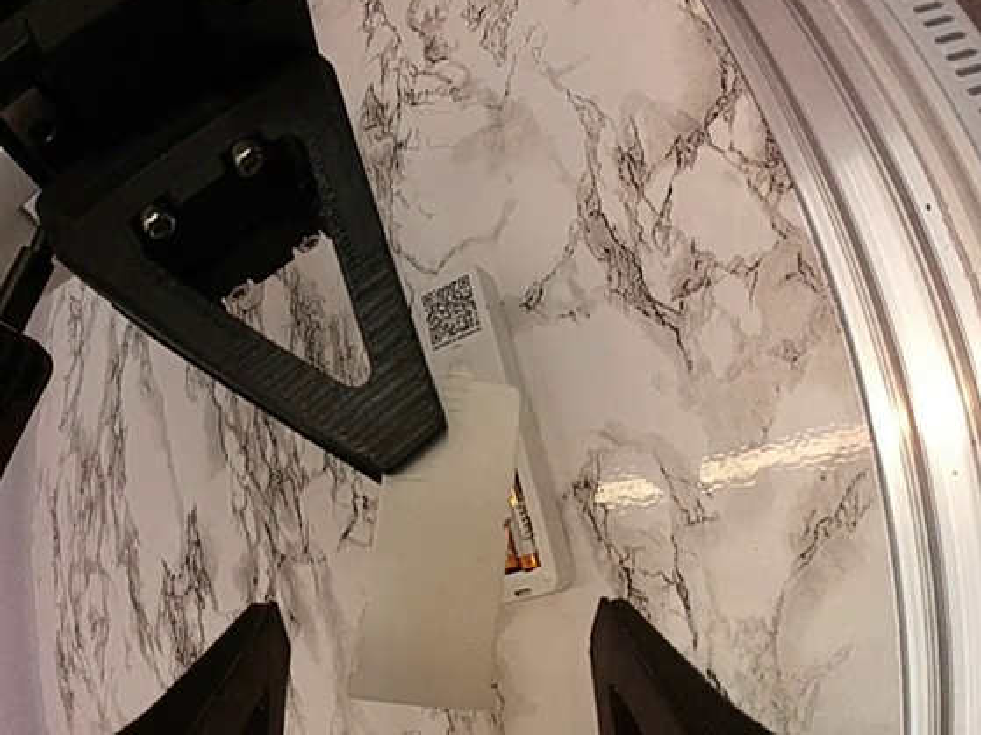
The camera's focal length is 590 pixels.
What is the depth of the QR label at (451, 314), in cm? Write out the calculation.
True span ≈ 2.6 cm
Edges: (444, 286), (457, 339)
Apparent span = √((457 - 444)² + (339 - 286)²) = 55 px
Distance from the camera = focal length · true span / apparent span = 590 · 2.6 / 55 = 27.9 cm
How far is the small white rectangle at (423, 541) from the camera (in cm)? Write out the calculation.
True span ≈ 2.2 cm
Edges: (375, 537), (503, 548)
Apparent span = √((503 - 375)² + (548 - 537)²) = 128 px
Distance from the camera = focal length · true span / apparent span = 590 · 2.2 / 128 = 10.1 cm
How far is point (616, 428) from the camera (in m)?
0.233
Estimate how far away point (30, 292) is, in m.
0.118
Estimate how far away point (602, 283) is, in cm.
25.3
